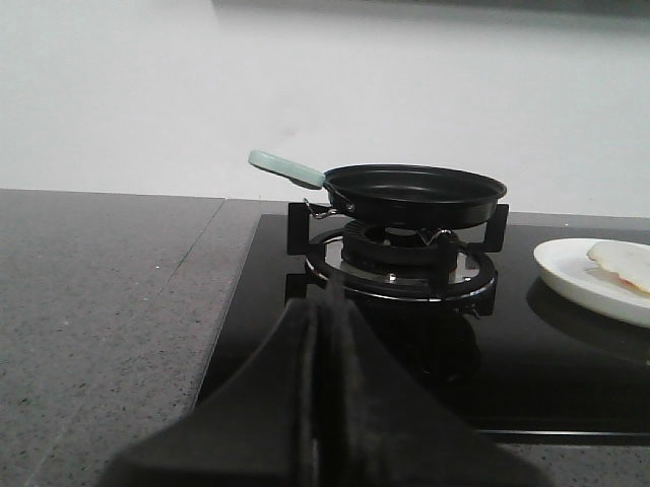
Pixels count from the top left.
Operator: Can you tell me whether pixel (x=353, y=158) or pixel (x=510, y=384) is closer to the camera? Tell me briefly.
Robot: It's pixel (x=510, y=384).
Operator: Checking: how far is pixel (x=460, y=69) from my camera right now? Tell me briefly.
Robot: 69.7 cm from the camera.
Operator: Give me the range from the camera to pixel (x=425, y=101). Tell me briefly.
Robot: Maybe 70.8 cm.
Operator: How far away from the viewer does pixel (x=73, y=388) sit? Tell me briefly.
Robot: Approximately 28.2 cm.
Operator: Work out whether pixel (x=101, y=174) or pixel (x=243, y=393) is the more distant one. Tell me briefly.
Robot: The farther one is pixel (x=101, y=174).
